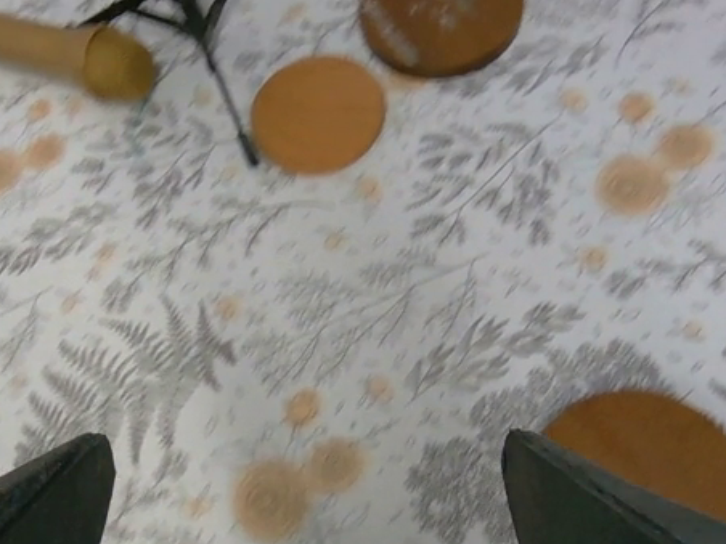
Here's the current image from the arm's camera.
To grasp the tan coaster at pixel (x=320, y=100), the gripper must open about 88 millimetres.
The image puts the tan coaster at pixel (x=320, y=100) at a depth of 459 millimetres.
